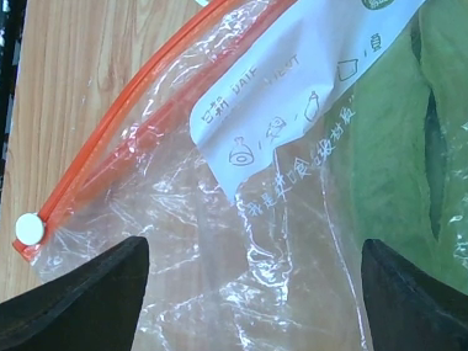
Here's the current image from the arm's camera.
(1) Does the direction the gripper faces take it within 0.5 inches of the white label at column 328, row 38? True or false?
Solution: False
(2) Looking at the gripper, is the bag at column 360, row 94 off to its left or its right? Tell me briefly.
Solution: Right, that's it.
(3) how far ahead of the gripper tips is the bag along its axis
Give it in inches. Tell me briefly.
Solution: Close to 2.9 inches.
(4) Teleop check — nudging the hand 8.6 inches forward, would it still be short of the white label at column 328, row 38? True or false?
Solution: False
